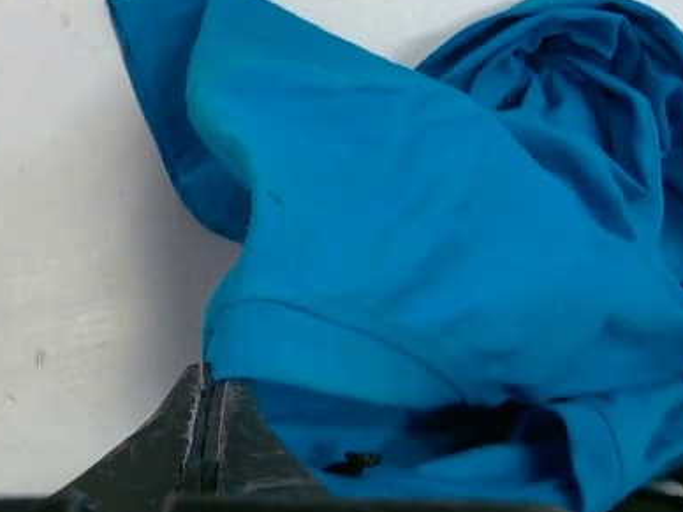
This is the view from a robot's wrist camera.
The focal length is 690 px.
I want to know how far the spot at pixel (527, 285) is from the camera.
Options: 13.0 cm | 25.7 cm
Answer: 25.7 cm
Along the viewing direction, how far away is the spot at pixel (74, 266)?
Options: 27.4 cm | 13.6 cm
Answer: 27.4 cm
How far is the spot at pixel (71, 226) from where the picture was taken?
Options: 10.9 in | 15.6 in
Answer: 10.9 in
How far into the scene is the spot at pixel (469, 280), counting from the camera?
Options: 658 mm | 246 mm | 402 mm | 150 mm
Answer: 246 mm
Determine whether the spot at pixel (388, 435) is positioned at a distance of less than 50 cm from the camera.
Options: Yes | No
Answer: Yes
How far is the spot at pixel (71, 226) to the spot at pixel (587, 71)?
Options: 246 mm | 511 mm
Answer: 246 mm
